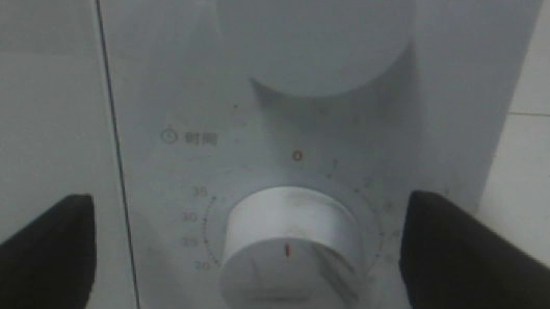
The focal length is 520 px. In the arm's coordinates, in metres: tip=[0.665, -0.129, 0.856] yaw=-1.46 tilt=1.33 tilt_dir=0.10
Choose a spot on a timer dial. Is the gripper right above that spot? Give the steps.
Timer dial: at (286, 256)
Going straight down, the gripper lands at: (250, 230)
Offset right in the image ≈ 0.009 m
Offset up in the image ≈ -0.001 m
Image right, in the arm's axes = (cos(yaw), sin(yaw)) = (cos(-1.46), sin(-1.46)) = (0.111, -0.994)
Image up, in the arm's axes = (-sin(yaw), cos(yaw)) = (0.994, 0.111)
Move = offset right * image right + offset up * image up = 0.009 * (0.111, -0.994) + (-0.001) * (0.994, 0.111) = (0.000, -0.009) m
New position = tip + move = (0.665, -0.129) + (0.000, -0.009) = (0.665, -0.138) m
Length of the move = sqrt(0.000^2 + (-0.009)^2) = 0.009 m
Lined up (within 0.02 m)? 0.009 < 0.02, so yes
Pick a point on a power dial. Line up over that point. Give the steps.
Power dial: at (317, 2)
Going straight down, the gripper lands at: (250, 230)
Offset right in the image ≈ 0.007 m
Offset up in the image ≈ 0.003 m
Image right, in the arm's axes = (cos(yaw), sin(yaw)) = (cos(-1.46), sin(-1.46)) = (0.111, -0.994)
Image up, in the arm's axes = (-sin(yaw), cos(yaw)) = (0.994, 0.111)
Move = offset right * image right + offset up * image up = 0.007 * (0.111, -0.994) + 0.003 * (0.994, 0.111) = (0.004, -0.007) m
New position = tip + move = (0.665, -0.129) + (0.004, -0.007) = (0.669, -0.136) m
Length of the move = sqrt(0.004^2 + (-0.007)^2) = 0.008 m
Lined up before moving (within 0.02 m)? 0.008 < 0.02, so yes
